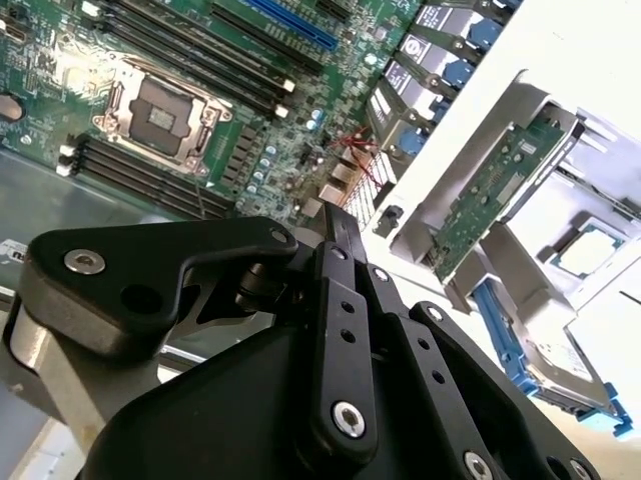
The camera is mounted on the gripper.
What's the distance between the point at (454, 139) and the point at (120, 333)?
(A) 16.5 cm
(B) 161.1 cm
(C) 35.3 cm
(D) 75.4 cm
(A)
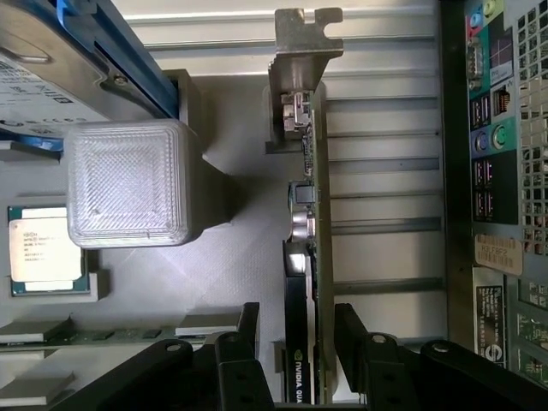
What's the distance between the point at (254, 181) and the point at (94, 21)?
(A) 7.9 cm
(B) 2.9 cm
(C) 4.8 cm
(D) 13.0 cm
(D)
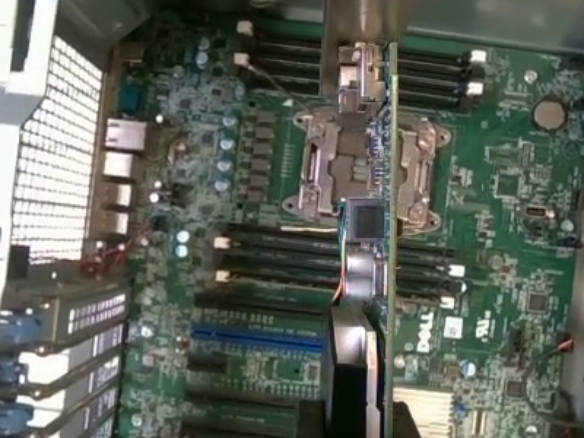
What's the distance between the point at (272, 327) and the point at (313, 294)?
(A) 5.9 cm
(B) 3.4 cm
(B)
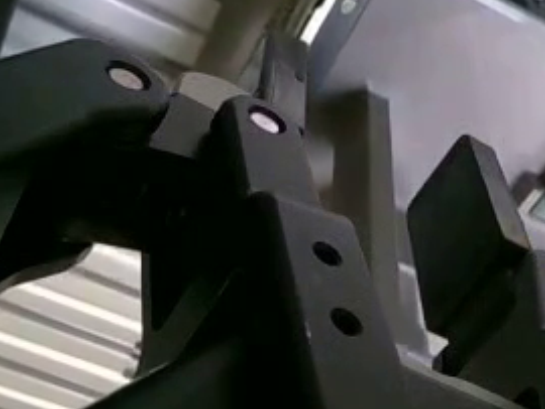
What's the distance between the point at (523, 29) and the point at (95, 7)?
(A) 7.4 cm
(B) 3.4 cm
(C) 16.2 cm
(C)
